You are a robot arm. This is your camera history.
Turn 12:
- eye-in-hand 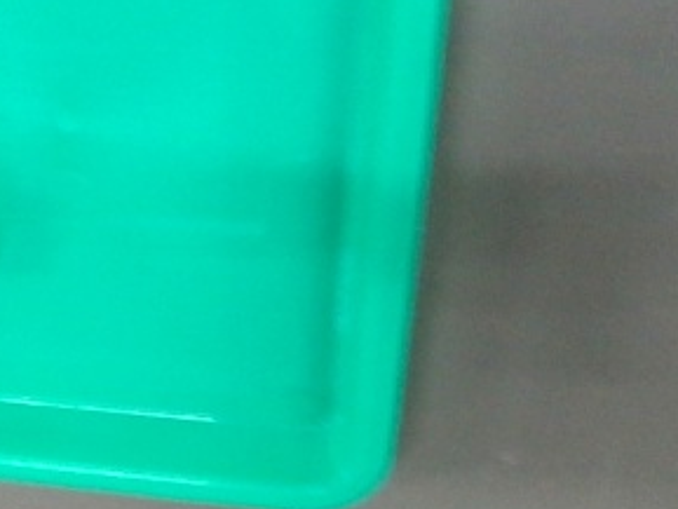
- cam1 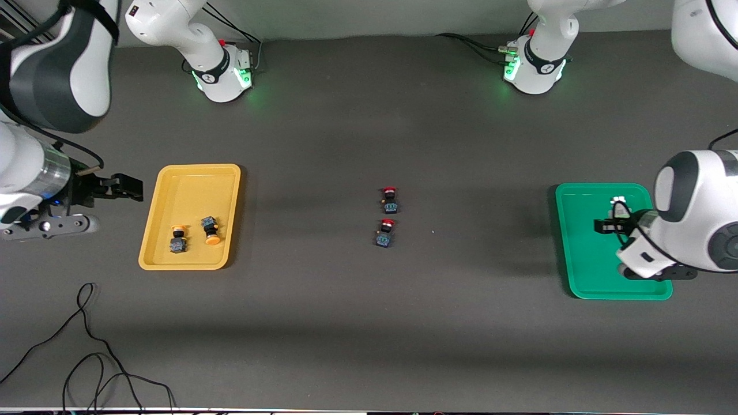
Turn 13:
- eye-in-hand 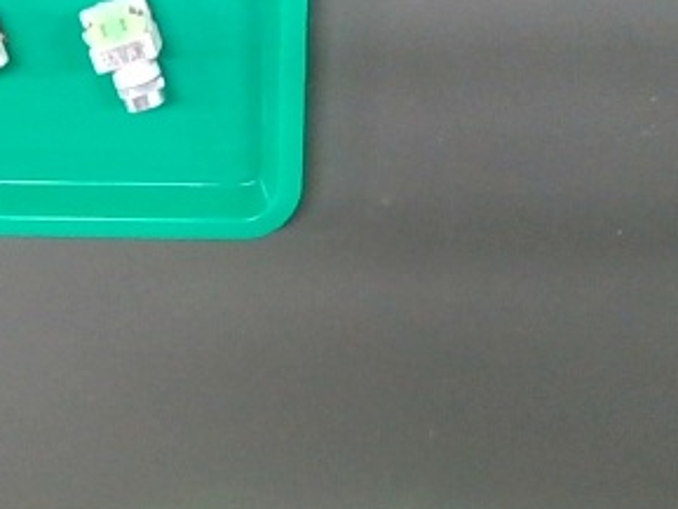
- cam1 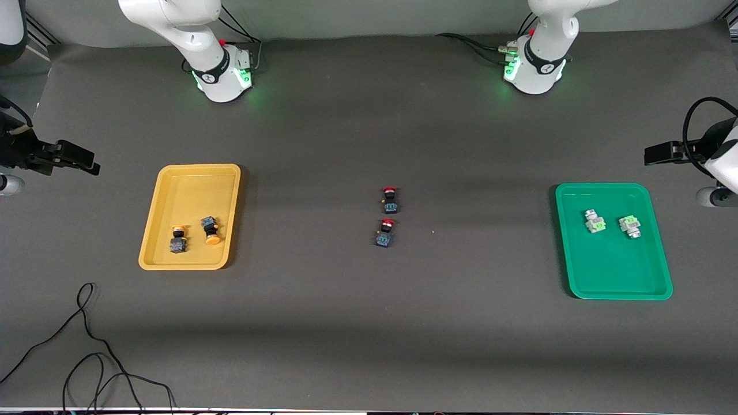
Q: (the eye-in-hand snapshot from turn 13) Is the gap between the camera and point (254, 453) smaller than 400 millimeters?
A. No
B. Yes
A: A. No
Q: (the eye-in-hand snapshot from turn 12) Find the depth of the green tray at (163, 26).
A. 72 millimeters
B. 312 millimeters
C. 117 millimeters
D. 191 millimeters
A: B. 312 millimeters
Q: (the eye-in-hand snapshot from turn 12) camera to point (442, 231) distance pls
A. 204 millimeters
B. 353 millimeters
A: B. 353 millimeters
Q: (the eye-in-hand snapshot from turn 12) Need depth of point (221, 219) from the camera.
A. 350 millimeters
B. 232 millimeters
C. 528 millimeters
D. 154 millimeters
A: A. 350 millimeters
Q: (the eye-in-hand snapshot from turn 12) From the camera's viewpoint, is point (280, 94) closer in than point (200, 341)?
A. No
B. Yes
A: B. Yes
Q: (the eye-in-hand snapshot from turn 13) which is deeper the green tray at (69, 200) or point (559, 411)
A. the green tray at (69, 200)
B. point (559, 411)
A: B. point (559, 411)
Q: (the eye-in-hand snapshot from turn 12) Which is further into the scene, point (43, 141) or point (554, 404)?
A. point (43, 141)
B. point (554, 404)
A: B. point (554, 404)
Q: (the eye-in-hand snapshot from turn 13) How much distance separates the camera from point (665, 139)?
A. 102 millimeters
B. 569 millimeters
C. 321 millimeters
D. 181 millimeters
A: B. 569 millimeters
